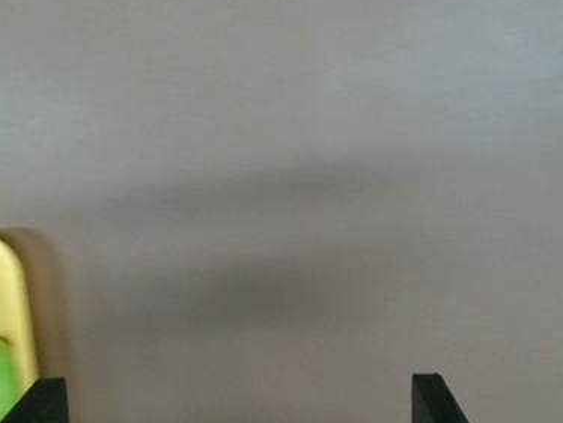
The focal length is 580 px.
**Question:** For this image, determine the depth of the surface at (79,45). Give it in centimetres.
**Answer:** It's 44.9 centimetres away.

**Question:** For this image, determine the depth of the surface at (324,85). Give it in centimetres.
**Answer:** It's 41.5 centimetres away.

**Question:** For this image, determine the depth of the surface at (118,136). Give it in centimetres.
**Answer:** It's 45.5 centimetres away.

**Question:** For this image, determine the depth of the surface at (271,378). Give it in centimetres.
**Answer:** It's 46.4 centimetres away.

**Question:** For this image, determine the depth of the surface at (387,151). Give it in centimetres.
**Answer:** It's 41.4 centimetres away.

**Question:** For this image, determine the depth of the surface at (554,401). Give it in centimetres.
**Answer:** It's 42.0 centimetres away.

